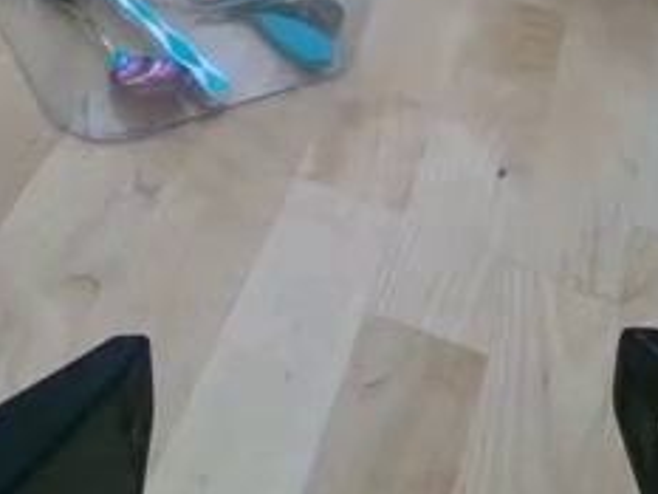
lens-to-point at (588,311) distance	14.4 inches
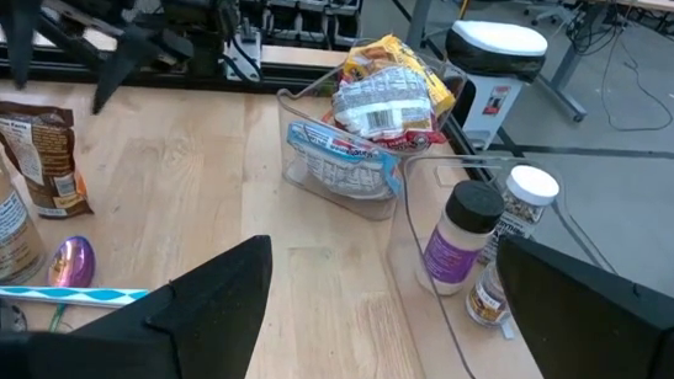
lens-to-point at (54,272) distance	13.3 inches
